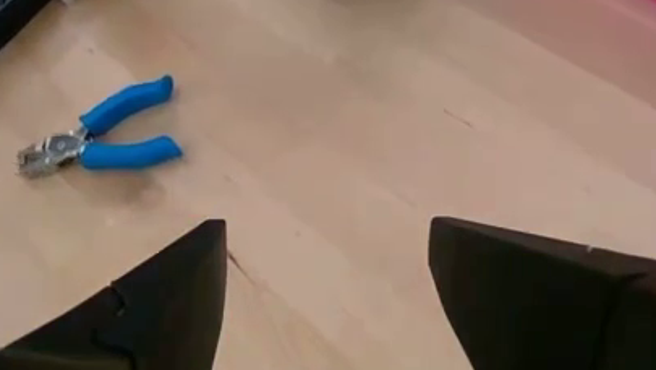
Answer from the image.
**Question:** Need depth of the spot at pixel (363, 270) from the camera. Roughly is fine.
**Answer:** 33 cm.

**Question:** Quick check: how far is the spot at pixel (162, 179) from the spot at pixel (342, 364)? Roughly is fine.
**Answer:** 17 cm.

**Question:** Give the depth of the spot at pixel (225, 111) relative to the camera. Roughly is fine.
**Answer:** 37 cm.

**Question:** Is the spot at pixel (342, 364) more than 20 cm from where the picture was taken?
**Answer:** Yep.

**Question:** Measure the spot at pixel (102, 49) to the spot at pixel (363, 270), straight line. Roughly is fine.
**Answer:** 27 cm.

